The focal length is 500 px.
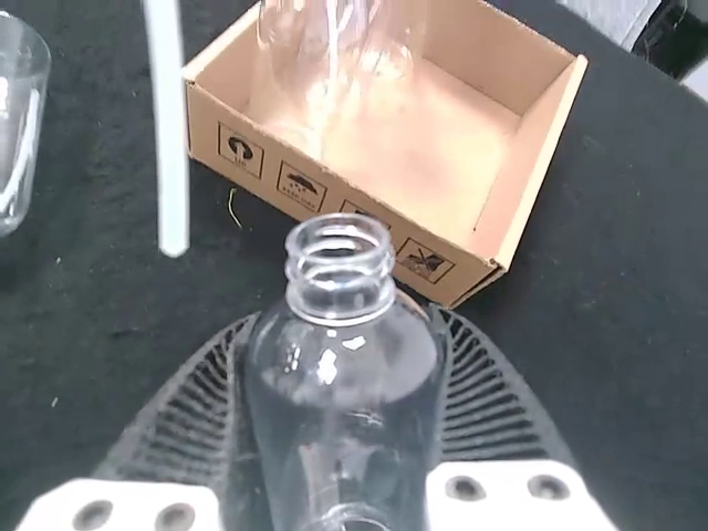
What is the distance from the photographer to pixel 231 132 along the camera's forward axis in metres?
0.218

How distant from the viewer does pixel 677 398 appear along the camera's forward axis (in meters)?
0.259

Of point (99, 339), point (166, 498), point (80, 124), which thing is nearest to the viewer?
point (166, 498)

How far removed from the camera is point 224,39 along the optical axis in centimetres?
22.0

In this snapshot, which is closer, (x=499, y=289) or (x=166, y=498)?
(x=166, y=498)

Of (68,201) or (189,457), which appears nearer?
(189,457)

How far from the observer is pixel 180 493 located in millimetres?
77

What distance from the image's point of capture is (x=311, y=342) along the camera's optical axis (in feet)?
0.359

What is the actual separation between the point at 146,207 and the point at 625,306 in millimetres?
255

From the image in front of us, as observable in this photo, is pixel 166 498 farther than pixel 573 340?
No

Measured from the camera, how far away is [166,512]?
0.075m

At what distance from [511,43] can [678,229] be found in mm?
156

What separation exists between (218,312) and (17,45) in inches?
5.92

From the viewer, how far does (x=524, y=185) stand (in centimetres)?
22.7

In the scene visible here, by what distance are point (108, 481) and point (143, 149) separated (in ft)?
0.654

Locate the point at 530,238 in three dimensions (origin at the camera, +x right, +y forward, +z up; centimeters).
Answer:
(10.3, 28.2, 1.3)

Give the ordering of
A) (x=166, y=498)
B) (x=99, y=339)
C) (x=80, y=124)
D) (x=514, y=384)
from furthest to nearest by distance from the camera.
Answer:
(x=80, y=124) → (x=99, y=339) → (x=514, y=384) → (x=166, y=498)

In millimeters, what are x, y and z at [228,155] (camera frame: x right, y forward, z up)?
(-56, 235, 49)

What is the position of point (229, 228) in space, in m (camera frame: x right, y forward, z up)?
(-0.056, 0.239, 0.015)

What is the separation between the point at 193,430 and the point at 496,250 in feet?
0.491

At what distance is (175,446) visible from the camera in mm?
88

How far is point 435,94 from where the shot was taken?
1.026ft

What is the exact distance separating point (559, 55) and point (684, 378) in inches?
7.39
